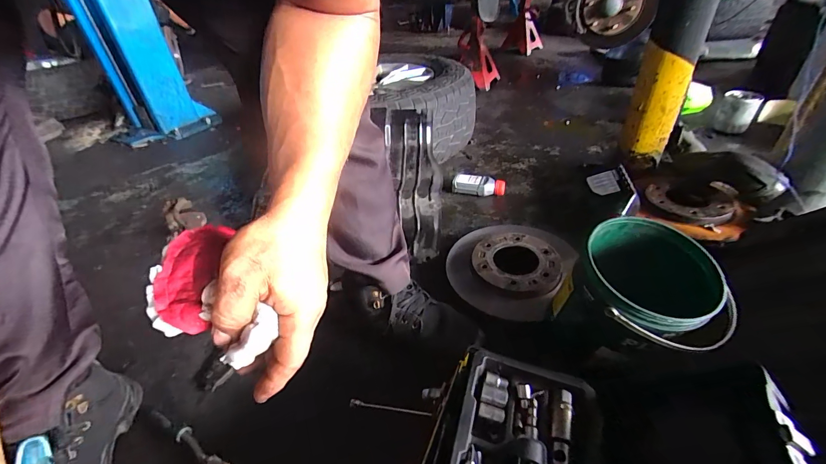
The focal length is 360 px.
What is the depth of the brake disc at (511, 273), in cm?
77.3
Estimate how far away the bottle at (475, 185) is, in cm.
104.1
